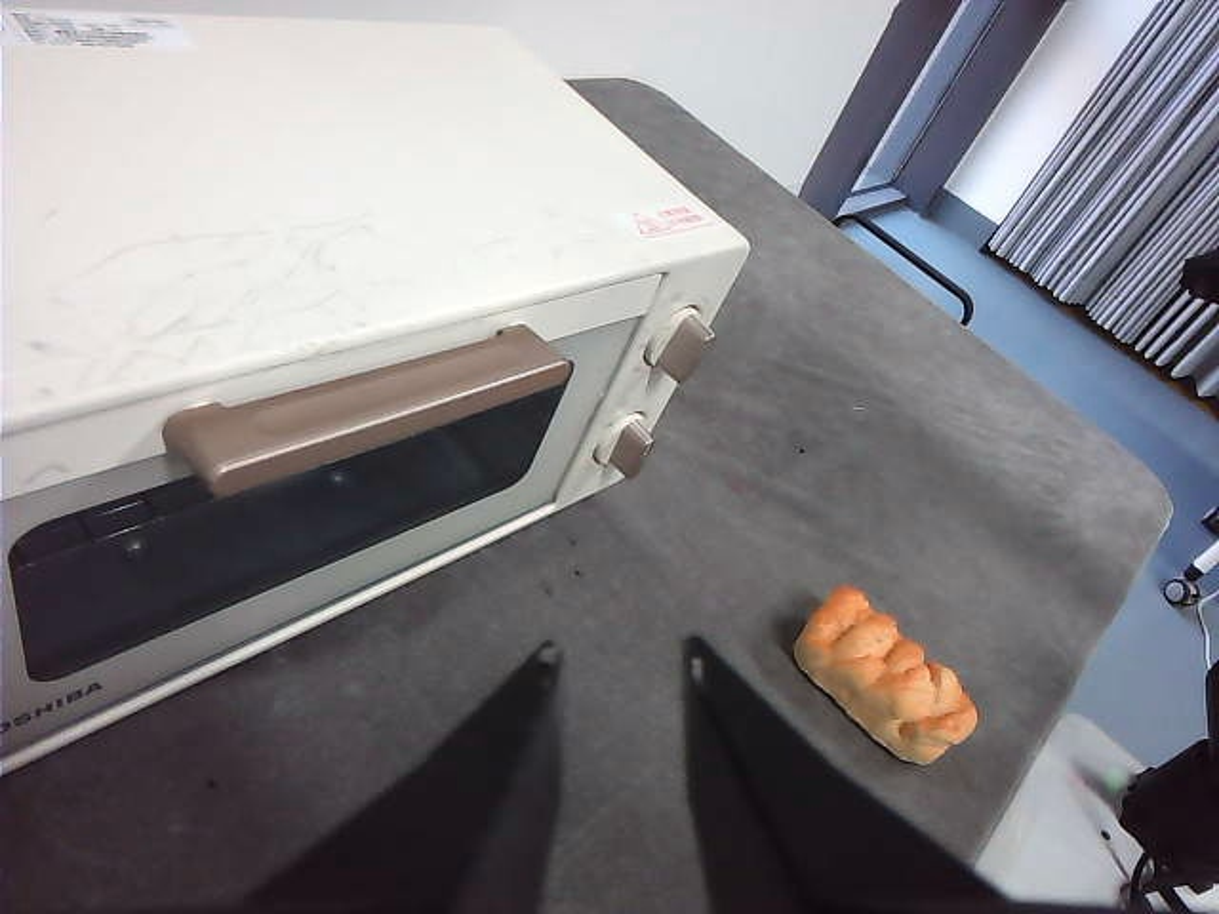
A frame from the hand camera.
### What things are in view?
A white toaster oven, a piece of bread, a grey table, a grey curtain and two dark gripper fingers are in view.

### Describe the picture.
A white toaster oven with a brown handle sits on a grey table with a golden-brown piece of bread to its right, while dark gripper fingers reach in from the bottom.

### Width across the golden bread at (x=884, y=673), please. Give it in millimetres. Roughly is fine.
58 millimeters

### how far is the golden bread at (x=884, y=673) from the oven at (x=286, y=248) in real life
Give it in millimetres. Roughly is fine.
376 millimeters

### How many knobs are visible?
Two knobs

